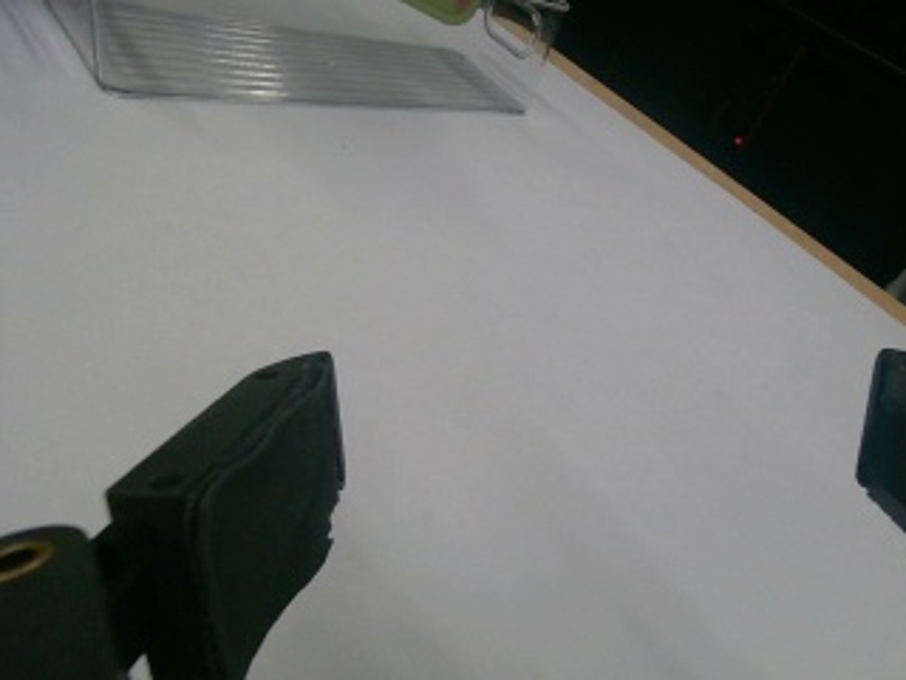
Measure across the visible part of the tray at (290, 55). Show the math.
Real span ~ 24.6 cm
Opposite edges: (75, 46), (477, 66)
Apparent span = sqrt((477 - 75)**2 + (66 - 46)**2) = 402 px
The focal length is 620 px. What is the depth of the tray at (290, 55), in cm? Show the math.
Depth = focal length * real span / apparent span = 620 * 24.6 / 402 = 37.9 cm
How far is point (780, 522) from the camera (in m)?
0.221
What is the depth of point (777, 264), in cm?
39.8
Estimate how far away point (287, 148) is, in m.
0.279
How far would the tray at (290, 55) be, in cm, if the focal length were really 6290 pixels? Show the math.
Depth = focal length * real span / apparent span = 6290 * 24.6 / 402 = 384.9 cm
